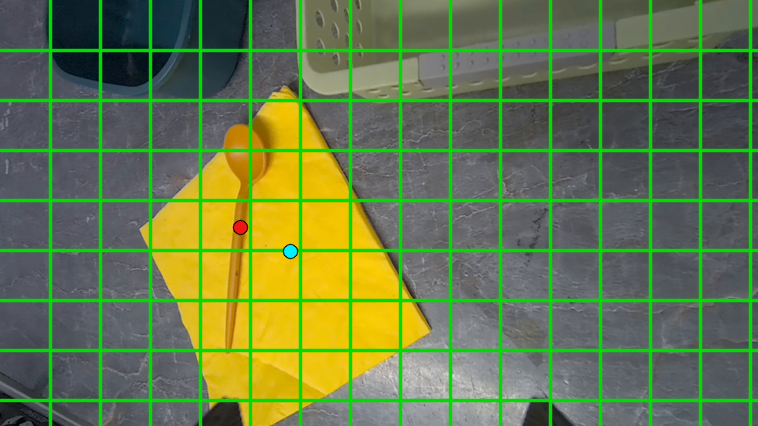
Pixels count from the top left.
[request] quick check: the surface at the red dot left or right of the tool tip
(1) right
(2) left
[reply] (2) left
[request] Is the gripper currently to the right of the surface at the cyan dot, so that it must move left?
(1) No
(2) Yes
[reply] (2) Yes
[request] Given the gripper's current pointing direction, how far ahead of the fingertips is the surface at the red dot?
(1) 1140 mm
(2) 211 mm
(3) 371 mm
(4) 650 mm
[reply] (2) 211 mm
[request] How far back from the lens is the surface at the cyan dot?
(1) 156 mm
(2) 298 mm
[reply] (2) 298 mm
